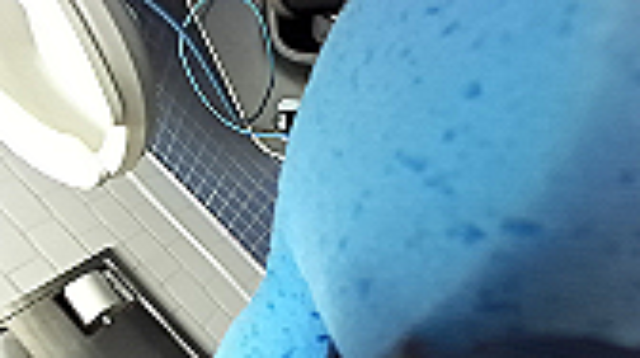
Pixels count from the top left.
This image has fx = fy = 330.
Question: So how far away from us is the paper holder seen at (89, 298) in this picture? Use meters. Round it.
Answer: Around 0.88 m

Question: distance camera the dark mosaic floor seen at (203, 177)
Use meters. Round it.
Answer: Around 1.08 m

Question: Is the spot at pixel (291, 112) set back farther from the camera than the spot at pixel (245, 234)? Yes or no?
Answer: No

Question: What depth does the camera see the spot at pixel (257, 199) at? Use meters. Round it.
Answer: Around 1.01 m

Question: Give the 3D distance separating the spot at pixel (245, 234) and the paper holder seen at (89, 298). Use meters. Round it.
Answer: Around 0.45 m

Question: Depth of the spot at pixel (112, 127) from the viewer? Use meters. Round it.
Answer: Around 0.52 m

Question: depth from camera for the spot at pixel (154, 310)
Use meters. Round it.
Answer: Around 0.94 m

